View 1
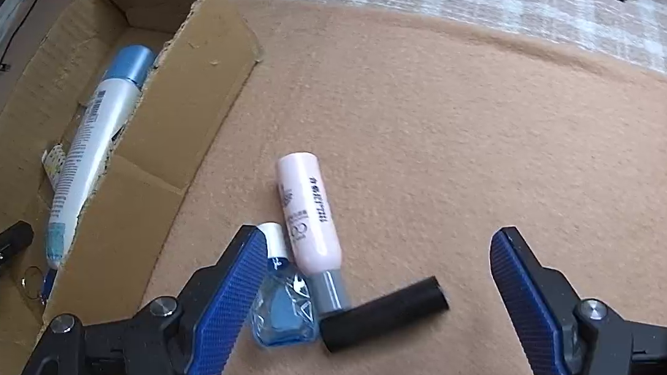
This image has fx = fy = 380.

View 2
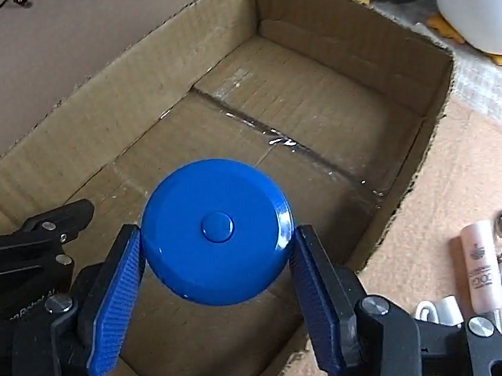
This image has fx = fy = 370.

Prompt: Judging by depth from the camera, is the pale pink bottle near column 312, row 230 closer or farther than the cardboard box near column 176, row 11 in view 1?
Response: Closer

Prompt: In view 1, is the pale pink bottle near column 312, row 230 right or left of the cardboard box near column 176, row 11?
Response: Right

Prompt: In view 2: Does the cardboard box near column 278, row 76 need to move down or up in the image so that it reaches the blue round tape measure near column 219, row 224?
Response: Down

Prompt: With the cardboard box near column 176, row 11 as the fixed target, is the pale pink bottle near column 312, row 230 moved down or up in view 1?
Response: Up

